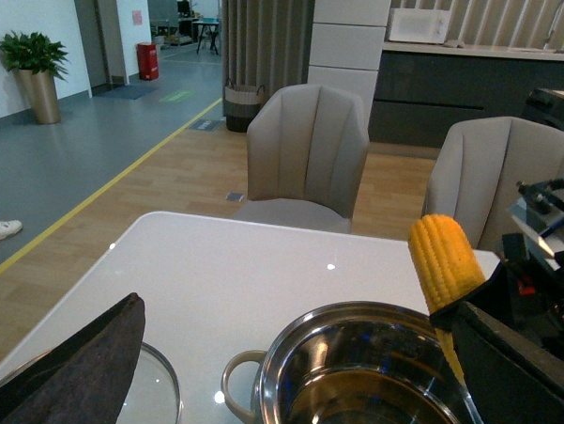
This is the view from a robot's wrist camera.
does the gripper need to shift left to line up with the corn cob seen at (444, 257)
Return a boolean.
False
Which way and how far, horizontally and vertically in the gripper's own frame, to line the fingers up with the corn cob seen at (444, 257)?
Right 12.2cm and down 8.1cm.
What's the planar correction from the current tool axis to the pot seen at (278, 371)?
Right 0.6cm and down 21.8cm.
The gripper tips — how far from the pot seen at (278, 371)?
27.0cm.
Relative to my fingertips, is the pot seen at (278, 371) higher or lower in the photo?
Lower.
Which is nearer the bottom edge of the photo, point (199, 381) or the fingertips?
Point (199, 381).
